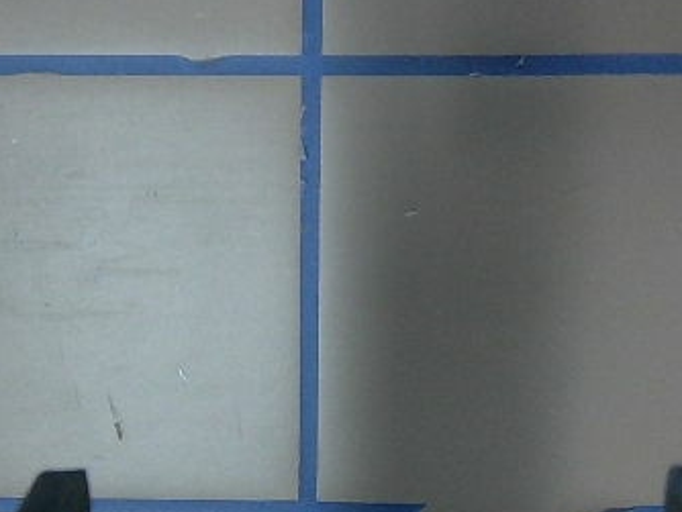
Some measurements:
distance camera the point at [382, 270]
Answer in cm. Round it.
49 centimeters
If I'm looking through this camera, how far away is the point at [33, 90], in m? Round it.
0.47 meters
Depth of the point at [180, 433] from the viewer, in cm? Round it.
51 centimeters
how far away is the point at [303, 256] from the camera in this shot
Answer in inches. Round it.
19 inches
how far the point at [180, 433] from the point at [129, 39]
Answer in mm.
208 millimeters
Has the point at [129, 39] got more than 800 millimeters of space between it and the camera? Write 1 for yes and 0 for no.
0
